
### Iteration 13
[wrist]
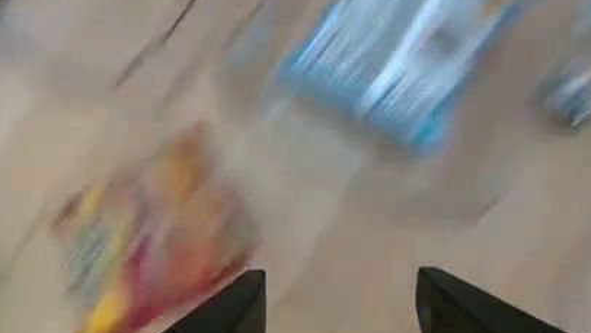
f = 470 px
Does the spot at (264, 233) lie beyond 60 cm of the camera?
no

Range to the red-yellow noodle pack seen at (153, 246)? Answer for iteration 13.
25.7 cm

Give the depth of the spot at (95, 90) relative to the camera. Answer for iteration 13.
35.0 cm


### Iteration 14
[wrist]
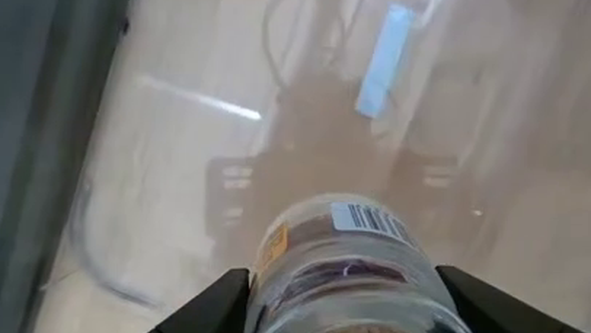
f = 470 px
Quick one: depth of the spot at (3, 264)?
17.0 cm

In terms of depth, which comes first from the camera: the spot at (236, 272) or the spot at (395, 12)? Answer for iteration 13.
the spot at (236, 272)


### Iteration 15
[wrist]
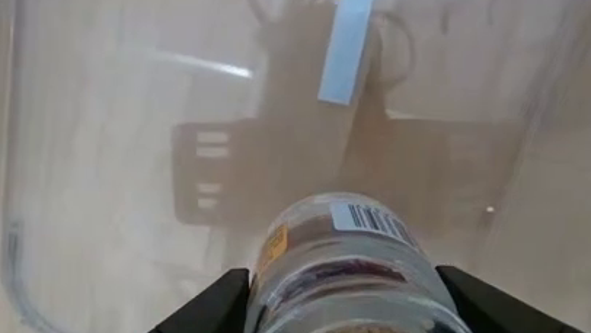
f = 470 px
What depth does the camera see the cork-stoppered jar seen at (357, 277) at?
7.4 cm

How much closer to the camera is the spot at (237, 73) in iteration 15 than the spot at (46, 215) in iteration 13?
20.4 cm


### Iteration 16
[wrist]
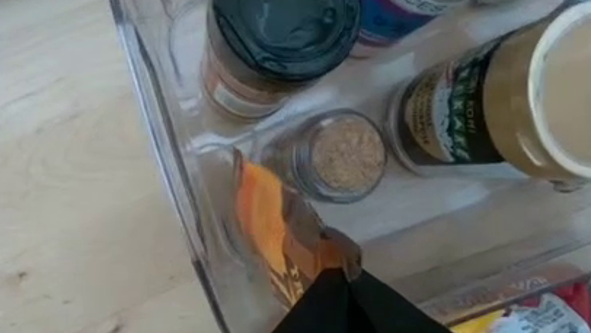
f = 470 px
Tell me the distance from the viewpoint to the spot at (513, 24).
27.3 cm

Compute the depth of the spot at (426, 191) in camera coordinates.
26.4 cm

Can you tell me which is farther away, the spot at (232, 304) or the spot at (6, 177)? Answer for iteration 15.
the spot at (6, 177)

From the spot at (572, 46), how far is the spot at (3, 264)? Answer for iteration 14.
21.8 cm

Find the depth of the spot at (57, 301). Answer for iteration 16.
22.0 cm

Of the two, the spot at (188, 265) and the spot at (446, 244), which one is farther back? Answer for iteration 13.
the spot at (446, 244)

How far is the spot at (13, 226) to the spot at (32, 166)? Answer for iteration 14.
2.3 cm

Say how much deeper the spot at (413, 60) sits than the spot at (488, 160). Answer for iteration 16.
8.4 cm

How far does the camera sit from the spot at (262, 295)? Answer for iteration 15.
8.1 cm

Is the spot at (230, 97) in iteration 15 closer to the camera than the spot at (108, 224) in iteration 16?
yes

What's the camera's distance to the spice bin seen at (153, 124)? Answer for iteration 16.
23.2 cm

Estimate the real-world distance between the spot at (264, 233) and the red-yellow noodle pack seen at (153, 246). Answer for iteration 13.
10.2 cm

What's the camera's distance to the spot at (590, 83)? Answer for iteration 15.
12.8 cm

